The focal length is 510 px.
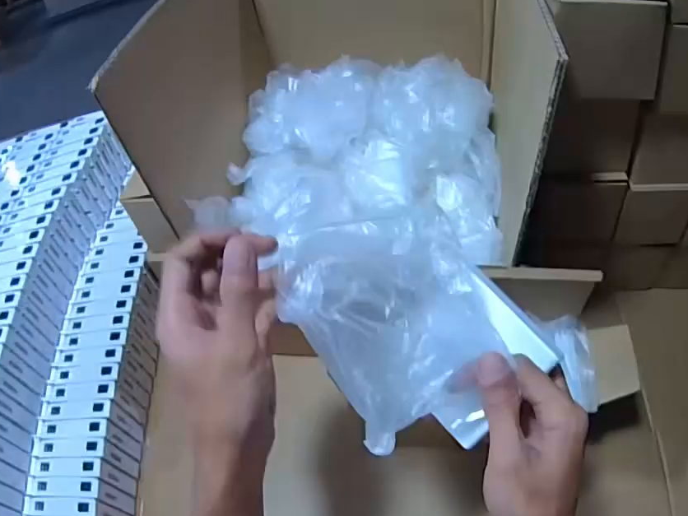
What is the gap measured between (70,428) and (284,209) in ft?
1.046

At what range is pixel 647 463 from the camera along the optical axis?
0.461 m

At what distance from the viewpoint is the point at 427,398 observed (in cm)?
27.2

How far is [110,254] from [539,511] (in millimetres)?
562

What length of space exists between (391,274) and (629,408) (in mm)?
411

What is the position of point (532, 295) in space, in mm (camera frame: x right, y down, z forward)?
(169, 31, 435)

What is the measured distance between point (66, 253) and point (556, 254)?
57.8cm

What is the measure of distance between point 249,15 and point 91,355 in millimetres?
423

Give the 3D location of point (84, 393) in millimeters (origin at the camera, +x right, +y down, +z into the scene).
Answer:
(-281, 136, 482)

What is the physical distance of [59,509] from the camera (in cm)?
40.2

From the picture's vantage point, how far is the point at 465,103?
0.552m

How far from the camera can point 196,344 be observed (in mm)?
265

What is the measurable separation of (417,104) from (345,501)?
0.413 m

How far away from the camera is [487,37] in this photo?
1.791ft

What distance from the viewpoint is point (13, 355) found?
43.9cm

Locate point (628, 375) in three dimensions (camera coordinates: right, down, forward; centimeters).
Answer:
(26.8, 10.3, 41.5)

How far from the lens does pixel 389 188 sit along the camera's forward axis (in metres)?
0.495

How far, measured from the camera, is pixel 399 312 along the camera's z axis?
10.66 inches
